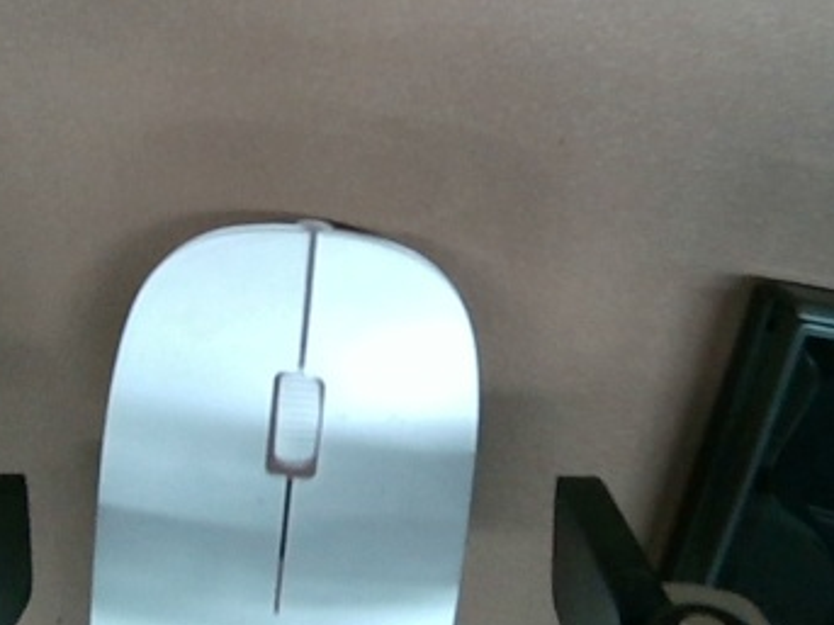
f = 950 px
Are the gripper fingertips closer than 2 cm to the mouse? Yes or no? No.
